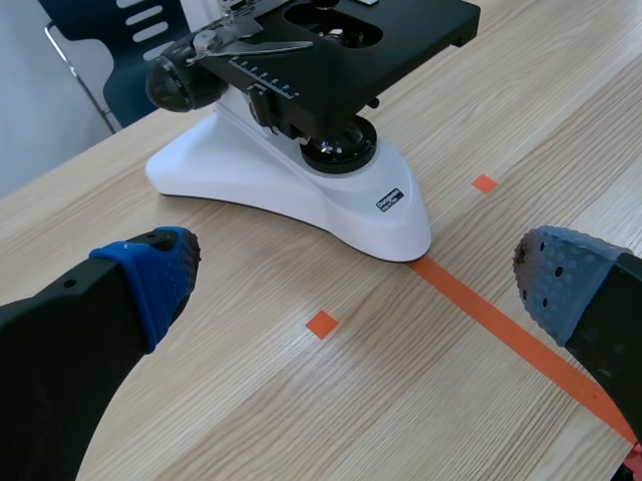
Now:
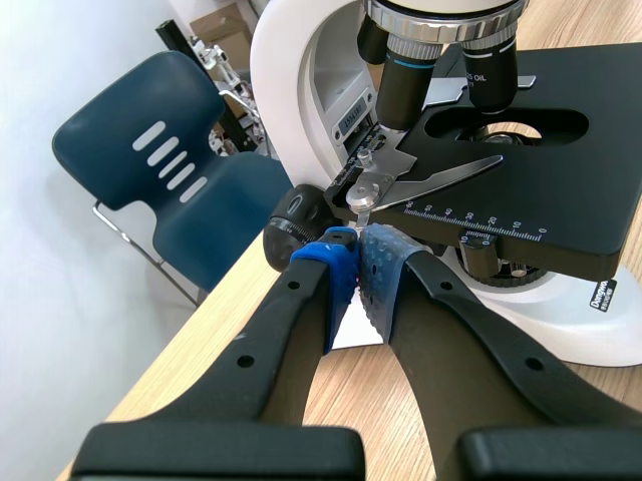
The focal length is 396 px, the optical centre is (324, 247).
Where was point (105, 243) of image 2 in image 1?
[52, 71]
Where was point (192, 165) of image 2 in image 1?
[165, 24]
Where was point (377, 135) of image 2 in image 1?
[251, 6]
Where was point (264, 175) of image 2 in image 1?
hidden
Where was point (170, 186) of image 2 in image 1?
[136, 38]
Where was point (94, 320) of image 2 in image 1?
[23, 144]
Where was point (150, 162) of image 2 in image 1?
[120, 4]
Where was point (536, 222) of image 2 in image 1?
[297, 88]
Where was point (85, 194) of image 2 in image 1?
[41, 11]
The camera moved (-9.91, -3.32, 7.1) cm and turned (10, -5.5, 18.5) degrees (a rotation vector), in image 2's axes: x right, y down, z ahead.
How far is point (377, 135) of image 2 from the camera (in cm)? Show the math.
Match in image 1: (251, 6)
Lens distortion: small
Without the rotation = (251, 6) rotated by (-10, 5.5, -18.5) degrees = (238, 120)
Parallax in x = 238 - 377 = -139 px
Pixels from centre = 238 - 324 = -86 px
Depth = (focal length * move right - pixels from centre * move ahead) / parallax = (396 * (-9.91) - (-86) * 7.1) / (-139) = (-3924.36 - (-610.6)) / (-139) = -3313.76 / (-139) = 23.8 cm
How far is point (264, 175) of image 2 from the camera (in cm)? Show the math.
Match in image 1: hidden, so can't triangulate
Depth by eye: about 116.2 cm
